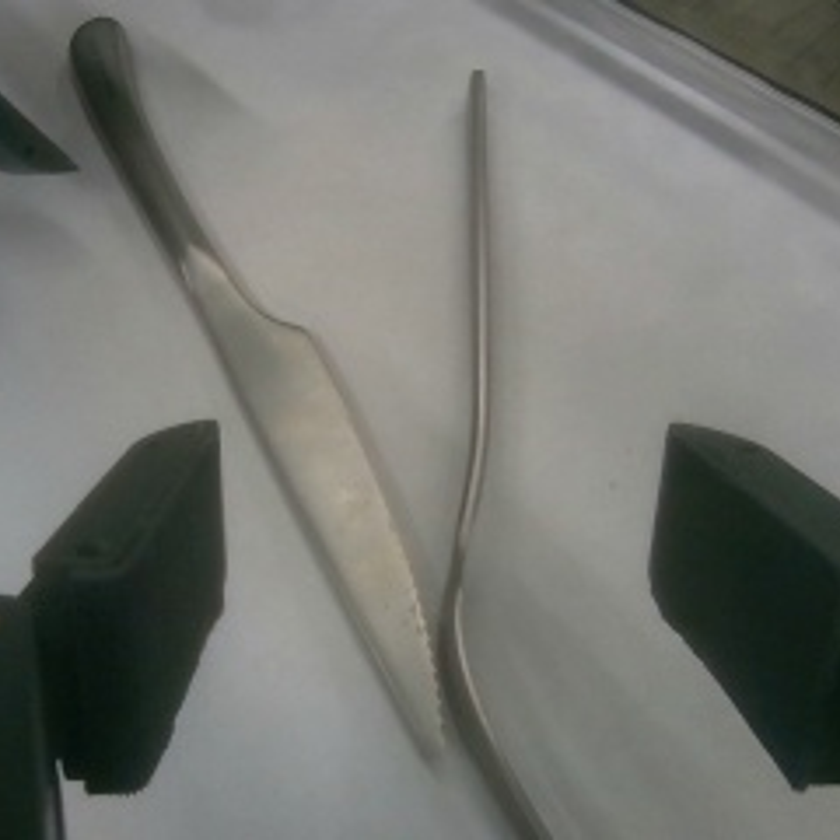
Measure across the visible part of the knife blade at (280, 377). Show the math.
Physical span ≈ 2.1 cm
Opposite edges: (243, 397), (323, 355)
Span in pixels = √((323 - 243)² + (397 - 355)²) = 90 px
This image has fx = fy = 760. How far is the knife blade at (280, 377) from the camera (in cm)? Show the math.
Distance = focal length · physical span / span in pixels = 760 · 2.1 / 90 = 17.7 cm
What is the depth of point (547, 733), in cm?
14.1
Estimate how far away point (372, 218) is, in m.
0.196
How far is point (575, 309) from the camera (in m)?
0.177
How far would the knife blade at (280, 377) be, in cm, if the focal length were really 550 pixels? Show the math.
Distance = focal length · physical span / span in pixels = 550 · 2.1 / 90 = 12.8 cm
